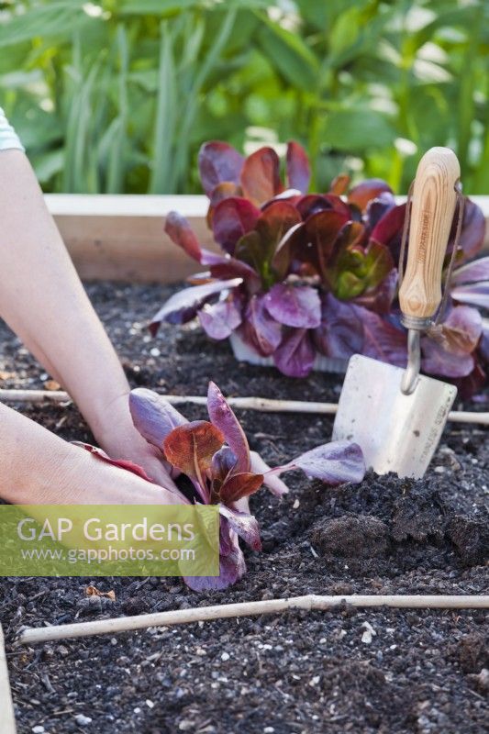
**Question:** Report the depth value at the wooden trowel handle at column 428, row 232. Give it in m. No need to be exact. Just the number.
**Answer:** 1.23

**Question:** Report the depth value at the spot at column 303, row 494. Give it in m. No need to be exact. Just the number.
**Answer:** 1.27

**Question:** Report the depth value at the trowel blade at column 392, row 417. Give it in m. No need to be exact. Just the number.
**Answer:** 1.34

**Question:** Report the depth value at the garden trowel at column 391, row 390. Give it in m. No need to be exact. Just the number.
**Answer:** 1.35

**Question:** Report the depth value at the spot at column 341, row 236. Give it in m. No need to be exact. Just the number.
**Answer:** 1.44

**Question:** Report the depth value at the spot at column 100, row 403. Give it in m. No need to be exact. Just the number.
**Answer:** 1.31

